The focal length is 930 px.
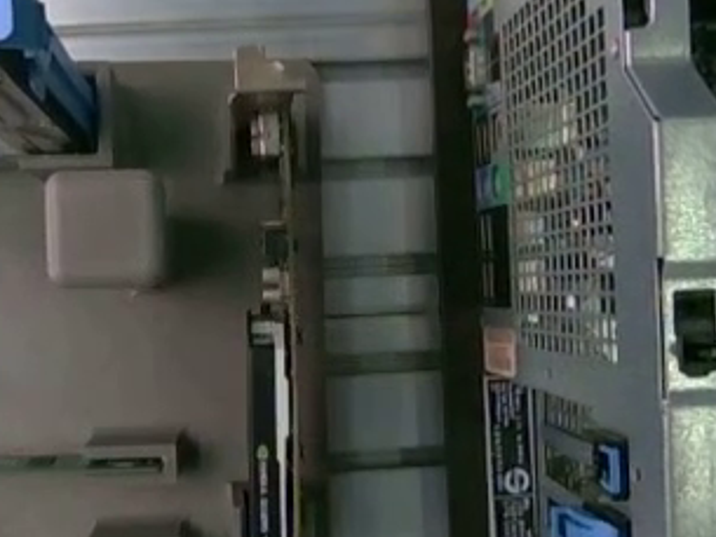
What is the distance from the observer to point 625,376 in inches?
9.41

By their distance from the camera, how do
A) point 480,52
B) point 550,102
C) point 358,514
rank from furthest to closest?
point 358,514
point 480,52
point 550,102

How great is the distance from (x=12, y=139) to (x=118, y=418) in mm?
122

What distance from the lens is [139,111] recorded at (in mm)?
364

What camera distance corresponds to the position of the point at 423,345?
383mm

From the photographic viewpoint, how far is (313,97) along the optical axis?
37.5 centimetres

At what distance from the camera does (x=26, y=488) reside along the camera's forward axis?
0.35 metres

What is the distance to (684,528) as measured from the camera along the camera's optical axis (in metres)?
0.22

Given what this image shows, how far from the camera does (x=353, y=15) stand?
0.38 metres

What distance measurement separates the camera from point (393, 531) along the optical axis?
0.38m

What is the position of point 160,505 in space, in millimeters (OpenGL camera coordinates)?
(-79, -95, -360)

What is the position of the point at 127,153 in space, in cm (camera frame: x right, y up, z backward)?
(-9.0, 4.5, -35.6)

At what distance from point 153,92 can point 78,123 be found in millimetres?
64

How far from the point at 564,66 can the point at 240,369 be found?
171 millimetres

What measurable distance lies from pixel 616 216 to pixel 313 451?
0.581 feet

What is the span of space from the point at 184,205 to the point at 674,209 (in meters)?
0.20

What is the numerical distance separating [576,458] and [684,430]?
0.286 ft

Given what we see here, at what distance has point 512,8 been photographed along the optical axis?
31.8 cm

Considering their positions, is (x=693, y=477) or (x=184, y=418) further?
(x=184, y=418)

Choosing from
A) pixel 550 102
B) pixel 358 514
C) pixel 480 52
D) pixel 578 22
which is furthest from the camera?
pixel 358 514

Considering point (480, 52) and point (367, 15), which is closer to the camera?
point (480, 52)

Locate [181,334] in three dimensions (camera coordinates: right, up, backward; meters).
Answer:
(-0.071, -0.026, -0.364)

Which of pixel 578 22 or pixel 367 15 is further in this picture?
pixel 367 15
